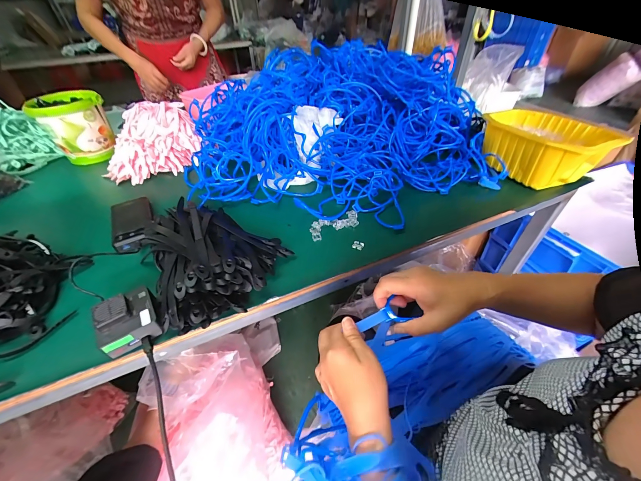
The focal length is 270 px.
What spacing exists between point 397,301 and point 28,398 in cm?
48.7

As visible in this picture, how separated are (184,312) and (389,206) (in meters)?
0.433

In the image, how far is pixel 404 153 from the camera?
2.223 feet

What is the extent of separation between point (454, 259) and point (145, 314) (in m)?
1.031

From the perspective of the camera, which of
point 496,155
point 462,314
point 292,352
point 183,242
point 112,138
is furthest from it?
point 292,352

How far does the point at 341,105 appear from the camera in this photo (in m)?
0.716

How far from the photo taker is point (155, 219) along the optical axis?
1.704 ft

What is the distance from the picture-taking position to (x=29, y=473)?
773 mm

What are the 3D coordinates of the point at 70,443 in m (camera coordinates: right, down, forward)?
(-0.773, 0.630, 0.837)

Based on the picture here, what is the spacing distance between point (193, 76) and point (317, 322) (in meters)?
1.228

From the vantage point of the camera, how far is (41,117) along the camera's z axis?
28.02 inches

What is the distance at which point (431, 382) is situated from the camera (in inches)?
17.44

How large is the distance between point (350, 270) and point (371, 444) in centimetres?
25.1

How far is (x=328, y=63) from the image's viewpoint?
2.436ft

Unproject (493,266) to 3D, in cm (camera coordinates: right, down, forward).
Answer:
(66.5, 9.9, 104.0)

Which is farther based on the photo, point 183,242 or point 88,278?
point 88,278

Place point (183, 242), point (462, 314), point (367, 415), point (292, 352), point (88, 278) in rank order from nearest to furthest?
point (367, 415), point (462, 314), point (183, 242), point (88, 278), point (292, 352)

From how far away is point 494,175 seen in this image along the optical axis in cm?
65.3

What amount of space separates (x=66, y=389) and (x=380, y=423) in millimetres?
415

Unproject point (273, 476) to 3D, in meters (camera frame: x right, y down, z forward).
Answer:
(-0.130, 0.659, 0.756)

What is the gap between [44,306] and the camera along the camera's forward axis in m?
0.433

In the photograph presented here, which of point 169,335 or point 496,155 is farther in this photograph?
point 496,155

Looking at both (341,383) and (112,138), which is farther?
(112,138)
